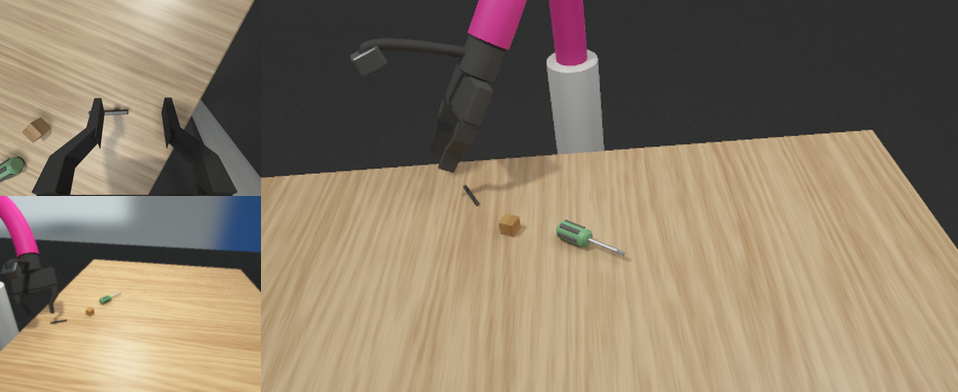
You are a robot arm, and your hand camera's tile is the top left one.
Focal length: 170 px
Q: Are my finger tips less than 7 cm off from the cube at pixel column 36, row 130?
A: no
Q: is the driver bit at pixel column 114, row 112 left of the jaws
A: yes
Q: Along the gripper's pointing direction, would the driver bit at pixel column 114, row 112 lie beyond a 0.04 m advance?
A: no
